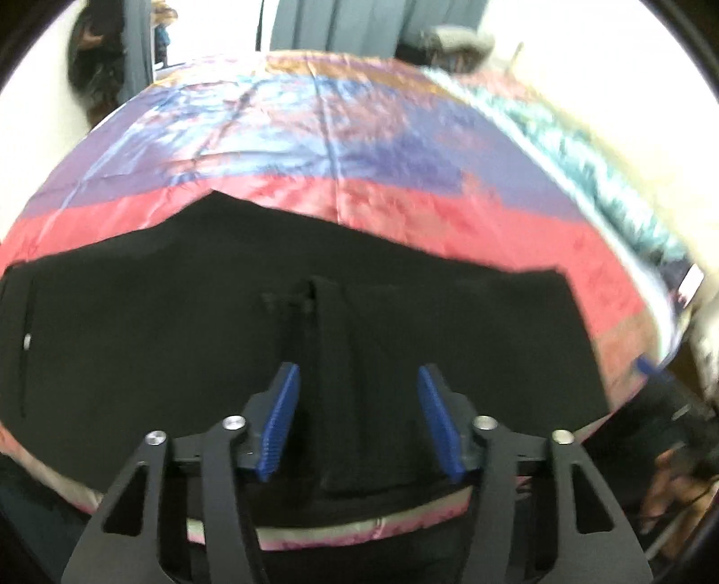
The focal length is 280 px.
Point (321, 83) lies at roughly 24.6 in from the camera.
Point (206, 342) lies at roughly 6.0 in from the camera.
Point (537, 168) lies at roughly 23.6 in from the camera.
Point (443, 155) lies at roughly 17.8 in from the camera.
